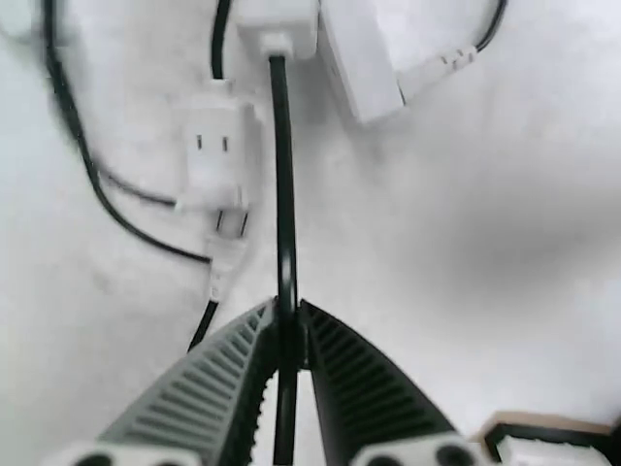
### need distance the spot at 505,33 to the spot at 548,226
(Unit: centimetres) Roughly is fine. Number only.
9

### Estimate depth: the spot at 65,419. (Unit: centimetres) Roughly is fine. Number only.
27

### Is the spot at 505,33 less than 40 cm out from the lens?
yes

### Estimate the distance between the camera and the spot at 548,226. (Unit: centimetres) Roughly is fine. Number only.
21

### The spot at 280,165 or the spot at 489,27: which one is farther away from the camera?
spot at 489,27

